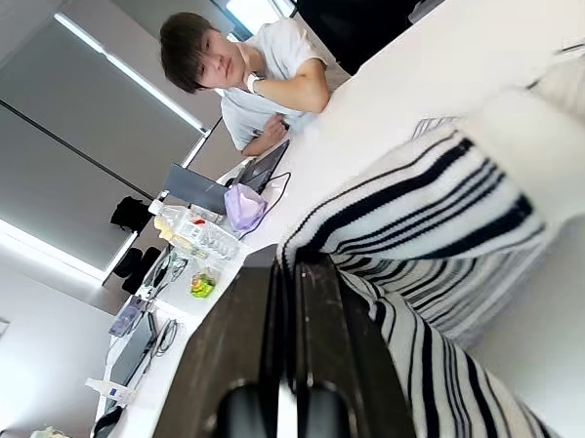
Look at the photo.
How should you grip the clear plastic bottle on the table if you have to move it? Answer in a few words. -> Gently around its middle, keeping it upright.
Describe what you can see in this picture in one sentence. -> A dark gripper is at a striped knitted fabric on a white table, while a person sits across the table with their head resting on one hand, near a laptop, a bottle and other small items.
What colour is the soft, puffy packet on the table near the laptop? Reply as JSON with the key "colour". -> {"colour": "purple"}
dist point (348, 327) to the point at (243, 205)? Give it in millimetres. Digits only. -> 707
Point (386, 56) is further than point (348, 327) by how much? Give it in millimetres. Digits only. -> 648
Is the distance from the camera to the point at (243, 205) smaller than the distance from the camera to the point at (200, 188)? True or false? -> True.
